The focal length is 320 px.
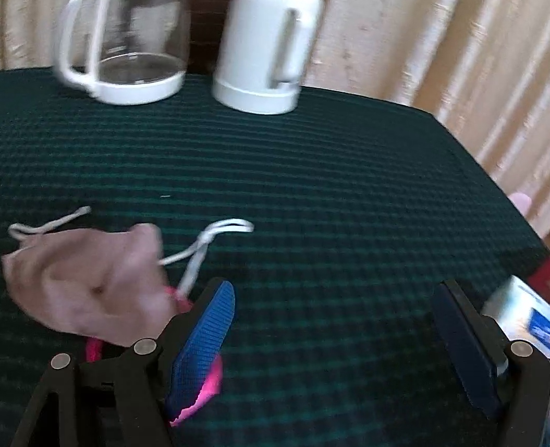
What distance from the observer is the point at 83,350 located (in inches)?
6.75

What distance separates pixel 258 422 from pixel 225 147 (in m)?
0.28

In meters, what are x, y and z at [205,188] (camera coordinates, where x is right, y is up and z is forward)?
(-0.067, 0.032, 0.302)

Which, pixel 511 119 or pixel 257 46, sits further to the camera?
pixel 511 119

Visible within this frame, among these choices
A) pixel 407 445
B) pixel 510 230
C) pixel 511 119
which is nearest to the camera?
pixel 407 445

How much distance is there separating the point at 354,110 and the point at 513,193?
0.93m

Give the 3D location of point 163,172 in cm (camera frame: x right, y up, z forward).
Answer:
(-11.3, 4.8, 30.6)

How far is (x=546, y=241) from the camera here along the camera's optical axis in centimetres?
158.2

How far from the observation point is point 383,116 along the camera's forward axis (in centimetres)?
51.7

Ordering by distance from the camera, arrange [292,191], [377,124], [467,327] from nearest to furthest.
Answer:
1. [467,327]
2. [292,191]
3. [377,124]

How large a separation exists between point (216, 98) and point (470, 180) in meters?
0.41

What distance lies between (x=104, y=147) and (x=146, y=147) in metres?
0.05

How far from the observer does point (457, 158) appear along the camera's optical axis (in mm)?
472

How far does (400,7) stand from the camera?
55.7 centimetres

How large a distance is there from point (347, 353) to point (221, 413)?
0.10m

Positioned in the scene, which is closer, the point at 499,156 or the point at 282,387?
the point at 282,387

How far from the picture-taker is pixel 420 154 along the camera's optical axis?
45.0cm

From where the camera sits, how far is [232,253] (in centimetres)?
25.5

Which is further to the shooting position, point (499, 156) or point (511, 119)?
point (499, 156)

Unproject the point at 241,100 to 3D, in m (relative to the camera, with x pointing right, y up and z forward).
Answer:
(-0.049, 0.165, 0.414)

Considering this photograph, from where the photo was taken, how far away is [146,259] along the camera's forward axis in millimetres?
198

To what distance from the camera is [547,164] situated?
900 mm

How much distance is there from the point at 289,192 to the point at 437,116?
589 mm
